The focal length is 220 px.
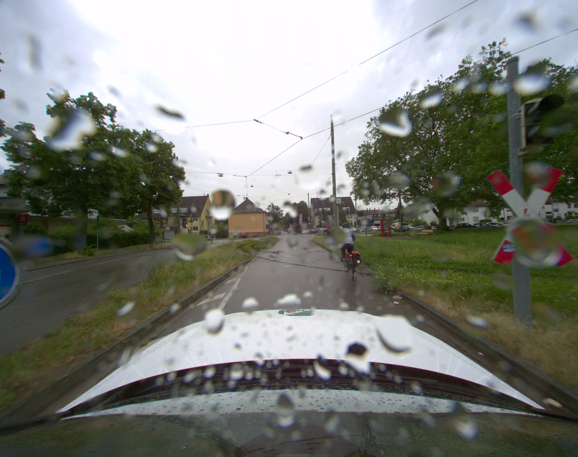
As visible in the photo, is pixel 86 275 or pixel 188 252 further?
pixel 188 252

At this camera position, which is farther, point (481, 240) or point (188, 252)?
point (481, 240)

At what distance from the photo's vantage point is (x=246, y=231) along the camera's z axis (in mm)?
60280

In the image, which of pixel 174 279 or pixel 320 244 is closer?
pixel 174 279

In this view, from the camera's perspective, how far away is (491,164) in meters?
13.4

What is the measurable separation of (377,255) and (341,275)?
12.3 feet

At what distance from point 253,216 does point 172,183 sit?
39.1m

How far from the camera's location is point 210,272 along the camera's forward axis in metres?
6.47

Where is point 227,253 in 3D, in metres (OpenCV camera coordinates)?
(-2.95, 1.17, 9.78)

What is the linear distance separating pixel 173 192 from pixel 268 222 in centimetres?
5251

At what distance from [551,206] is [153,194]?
102 metres

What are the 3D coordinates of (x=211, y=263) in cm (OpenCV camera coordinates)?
(-304, 134, 805)

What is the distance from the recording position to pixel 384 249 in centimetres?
918

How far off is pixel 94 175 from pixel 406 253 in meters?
19.5

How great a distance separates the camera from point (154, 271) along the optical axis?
642cm

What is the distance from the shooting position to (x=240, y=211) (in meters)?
60.4

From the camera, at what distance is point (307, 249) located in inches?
627

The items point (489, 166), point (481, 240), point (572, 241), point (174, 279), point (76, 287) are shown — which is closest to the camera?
point (76, 287)

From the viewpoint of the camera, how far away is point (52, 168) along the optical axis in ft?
42.8

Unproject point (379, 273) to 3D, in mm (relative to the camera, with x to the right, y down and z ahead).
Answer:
(2219, 1169, 5525)

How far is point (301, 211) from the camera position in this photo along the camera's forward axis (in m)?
76.8

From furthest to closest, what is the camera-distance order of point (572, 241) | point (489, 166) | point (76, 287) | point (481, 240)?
point (489, 166)
point (481, 240)
point (572, 241)
point (76, 287)

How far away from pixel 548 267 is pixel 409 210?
62892 millimetres
